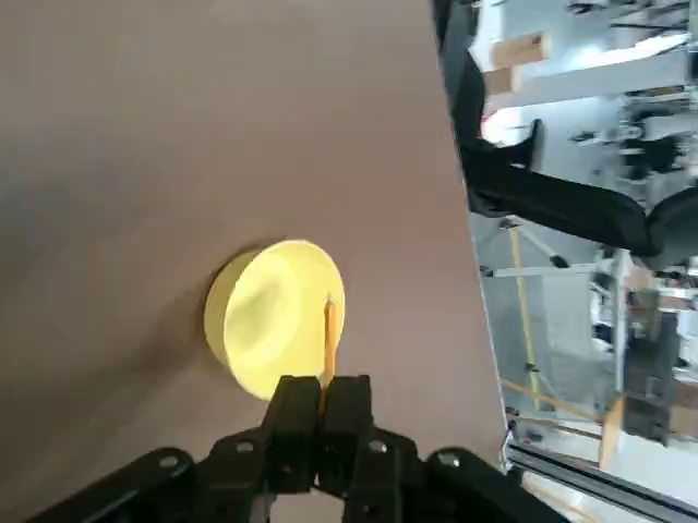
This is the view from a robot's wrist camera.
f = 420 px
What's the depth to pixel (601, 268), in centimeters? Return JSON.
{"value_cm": 223.9}
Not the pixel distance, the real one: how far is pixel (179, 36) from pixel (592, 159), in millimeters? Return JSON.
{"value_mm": 4390}
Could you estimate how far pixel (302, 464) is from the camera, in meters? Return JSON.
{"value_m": 0.111}
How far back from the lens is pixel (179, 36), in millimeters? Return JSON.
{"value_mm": 274}
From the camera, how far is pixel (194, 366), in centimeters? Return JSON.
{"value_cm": 30.5}
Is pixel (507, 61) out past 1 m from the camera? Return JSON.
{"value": true}
